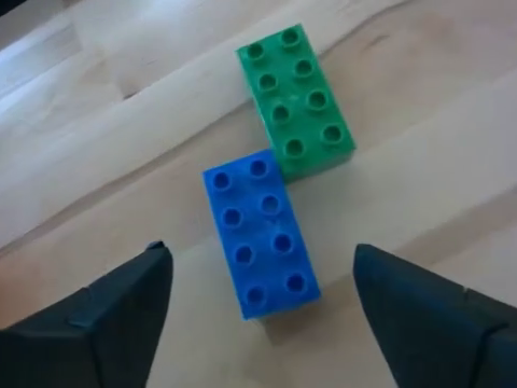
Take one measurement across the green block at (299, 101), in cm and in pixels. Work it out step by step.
Real size ≈ 3.2 cm
Edges: (261, 117), (330, 89)
Size in the image = √((330 - 261)² + (117 - 89)²) = 74 px
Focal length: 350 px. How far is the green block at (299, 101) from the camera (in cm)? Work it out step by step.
Depth = focal length × real size / size in the image = 350 × 3.2 / 74 = 15.1 cm
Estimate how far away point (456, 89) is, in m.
0.155
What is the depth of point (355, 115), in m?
0.161
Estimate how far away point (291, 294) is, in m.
0.132
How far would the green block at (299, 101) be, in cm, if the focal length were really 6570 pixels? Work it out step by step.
Depth = focal length × real size / size in the image = 6570 × 3.2 / 74 = 284.1 cm
